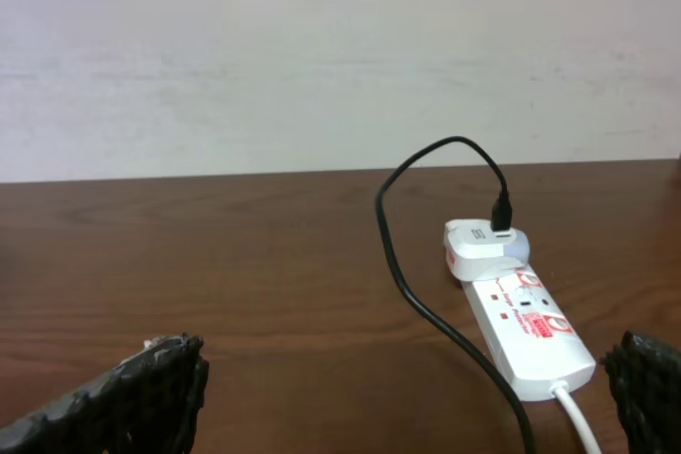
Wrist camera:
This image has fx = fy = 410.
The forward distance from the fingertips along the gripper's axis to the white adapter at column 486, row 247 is 233 mm.
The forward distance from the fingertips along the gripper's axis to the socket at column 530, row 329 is 167 mm.
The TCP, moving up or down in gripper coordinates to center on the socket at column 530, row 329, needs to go 121 mm down.
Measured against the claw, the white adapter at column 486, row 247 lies right.
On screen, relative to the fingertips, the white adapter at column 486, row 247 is higher.
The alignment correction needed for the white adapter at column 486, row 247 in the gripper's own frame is 71 mm right and 89 mm down.
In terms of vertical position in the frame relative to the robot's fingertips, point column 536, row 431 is further down.
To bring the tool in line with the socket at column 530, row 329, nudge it right.
